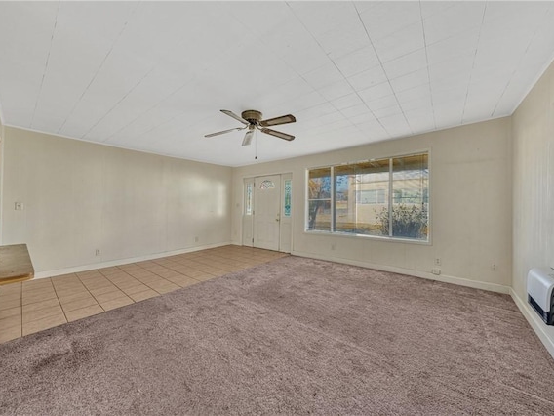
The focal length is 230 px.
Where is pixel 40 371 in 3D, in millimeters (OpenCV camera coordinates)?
(-1803, 1243, 1725)

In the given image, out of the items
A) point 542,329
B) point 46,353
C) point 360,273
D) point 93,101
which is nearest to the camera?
point 46,353

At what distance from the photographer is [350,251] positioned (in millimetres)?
5129

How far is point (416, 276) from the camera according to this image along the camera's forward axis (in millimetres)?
4261

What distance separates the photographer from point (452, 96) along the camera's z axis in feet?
9.30

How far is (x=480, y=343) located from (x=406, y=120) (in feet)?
9.50

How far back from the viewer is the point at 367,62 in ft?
6.94

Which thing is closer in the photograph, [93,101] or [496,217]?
[93,101]

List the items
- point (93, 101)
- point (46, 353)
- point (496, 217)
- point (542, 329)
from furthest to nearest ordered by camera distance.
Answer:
1. point (496, 217)
2. point (93, 101)
3. point (542, 329)
4. point (46, 353)

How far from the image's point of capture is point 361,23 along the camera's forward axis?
5.54 feet

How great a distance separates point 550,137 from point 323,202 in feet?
12.3

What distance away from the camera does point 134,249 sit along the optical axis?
5.13m

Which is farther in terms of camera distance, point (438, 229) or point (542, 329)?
point (438, 229)

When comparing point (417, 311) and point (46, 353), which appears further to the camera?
point (417, 311)

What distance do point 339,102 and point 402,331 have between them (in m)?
2.63

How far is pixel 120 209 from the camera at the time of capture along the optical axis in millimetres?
4933

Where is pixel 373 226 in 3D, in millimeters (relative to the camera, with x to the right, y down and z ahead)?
(1974, 369, 4903)

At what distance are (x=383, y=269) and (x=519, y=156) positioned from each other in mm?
2609

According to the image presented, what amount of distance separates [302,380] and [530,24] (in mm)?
3056

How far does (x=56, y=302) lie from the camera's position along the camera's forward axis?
2.96 metres

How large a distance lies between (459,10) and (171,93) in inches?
103

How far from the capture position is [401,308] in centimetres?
299

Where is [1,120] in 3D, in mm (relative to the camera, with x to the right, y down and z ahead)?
(-4092, -1298, 3338)
